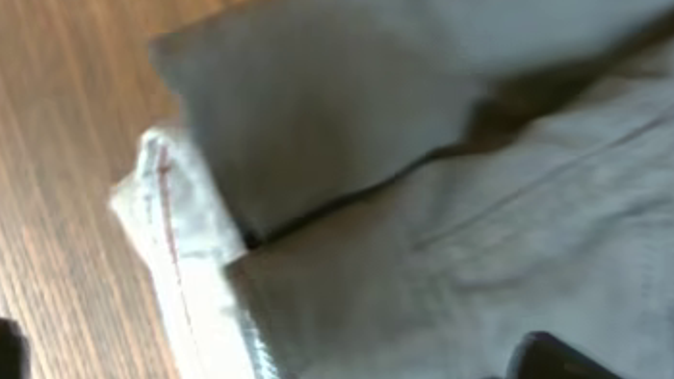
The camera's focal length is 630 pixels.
Question: Give me the depth of pixel (4, 341). A rough figure will do.
Answer: about 9 centimetres

Question: the depth at pixel (93, 202)? A rough figure will do.
Answer: about 21 centimetres

Question: Find the depth of pixel (374, 143). A rough figure will do.
Answer: about 20 centimetres

Question: How far apart are pixel (141, 270) and pixel (93, 202) in real space, point to point? A rough figure will do.
Answer: about 3 centimetres

Question: Depth of pixel (534, 0) from the viewer? A rough figure will do.
Answer: about 21 centimetres

